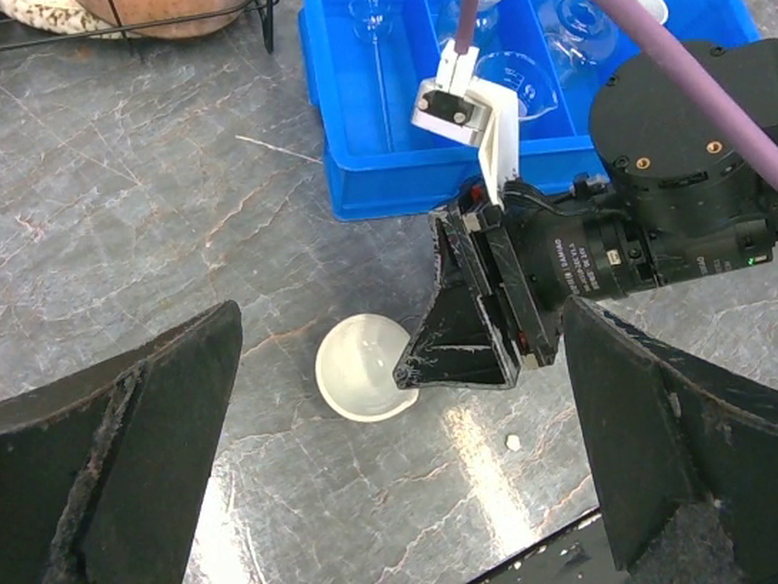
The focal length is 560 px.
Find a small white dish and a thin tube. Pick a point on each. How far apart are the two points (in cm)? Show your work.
Small white dish: at (360, 351), depth ≈ 35.3 cm
Thin tube: at (753, 144), depth ≈ 14.6 cm
Gap across the image ≈ 15.3 cm
Depth gap = 35.3 − 14.6 = 20.7 cm
Distance = √(gap across the image² + depth gap²) = √(15.3² + 20.7²) = 25.7 cm
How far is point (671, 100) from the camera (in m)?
0.189
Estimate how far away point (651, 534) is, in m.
0.096
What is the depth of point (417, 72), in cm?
44.3
